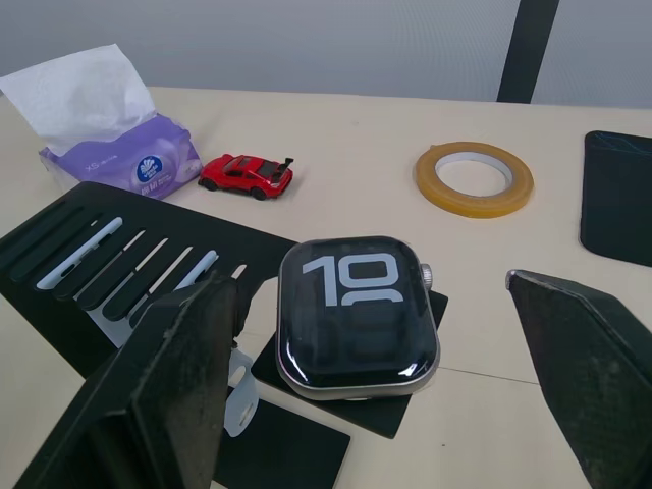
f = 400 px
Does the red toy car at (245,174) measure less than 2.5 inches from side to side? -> yes
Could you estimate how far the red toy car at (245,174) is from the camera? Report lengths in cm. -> 39.6 centimeters
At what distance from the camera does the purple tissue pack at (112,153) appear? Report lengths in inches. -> 14.1 inches
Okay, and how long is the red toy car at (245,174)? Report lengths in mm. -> 95 millimeters
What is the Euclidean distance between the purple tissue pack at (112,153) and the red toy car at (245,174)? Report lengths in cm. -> 12.0 centimeters
